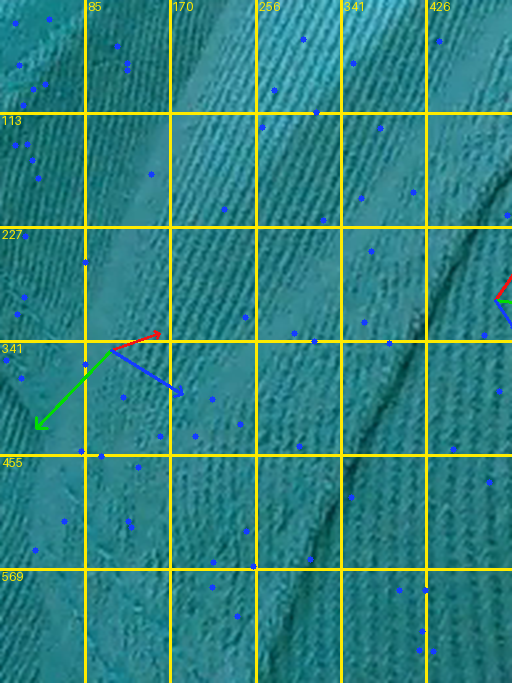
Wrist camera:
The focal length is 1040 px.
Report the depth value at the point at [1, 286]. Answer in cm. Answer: 16.7 centimetres
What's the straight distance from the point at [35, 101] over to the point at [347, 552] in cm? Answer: 11.7 centimetres
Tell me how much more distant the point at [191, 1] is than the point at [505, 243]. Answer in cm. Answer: 9.7 centimetres
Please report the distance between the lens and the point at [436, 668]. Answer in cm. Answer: 7.6 centimetres
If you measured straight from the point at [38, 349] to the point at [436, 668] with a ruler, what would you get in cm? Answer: 10.1 centimetres
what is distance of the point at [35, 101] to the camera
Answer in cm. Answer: 17.5 centimetres
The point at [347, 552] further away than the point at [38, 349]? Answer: No
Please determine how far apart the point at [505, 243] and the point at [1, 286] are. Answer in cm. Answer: 10.5 centimetres
